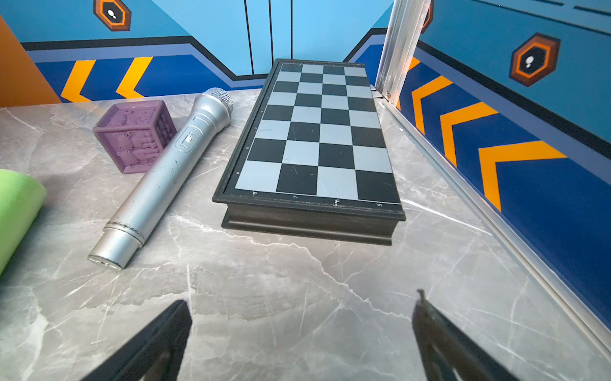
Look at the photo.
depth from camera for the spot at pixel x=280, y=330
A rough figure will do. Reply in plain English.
Around 162 mm.
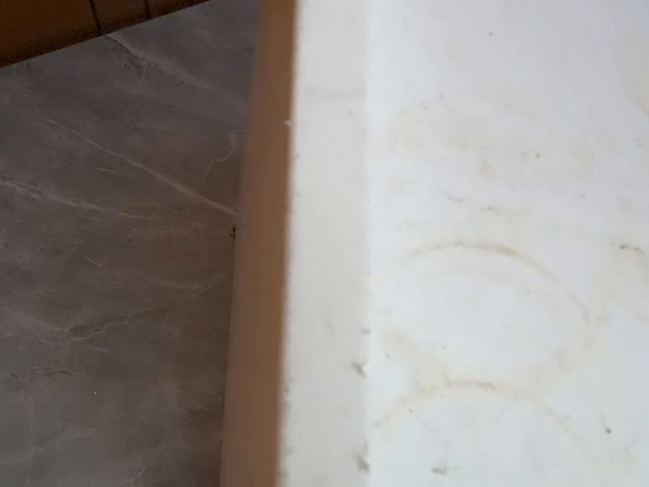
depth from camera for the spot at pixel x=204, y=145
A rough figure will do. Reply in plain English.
Around 394 mm.
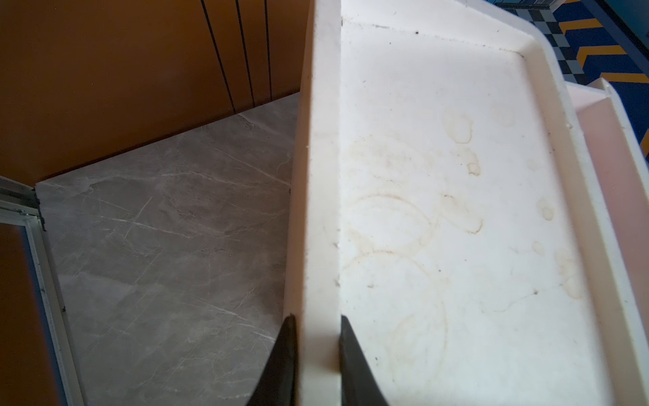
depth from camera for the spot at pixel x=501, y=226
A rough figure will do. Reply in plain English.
Around 137 mm.
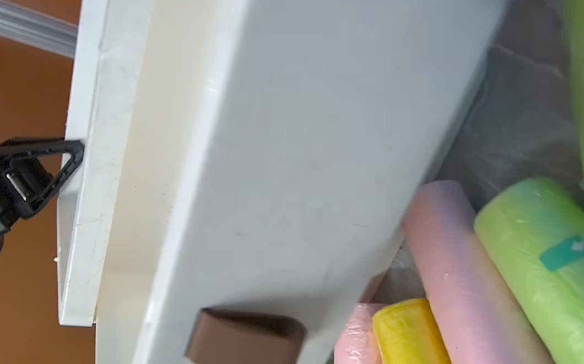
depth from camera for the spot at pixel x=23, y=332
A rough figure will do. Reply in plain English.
Around 623 mm.
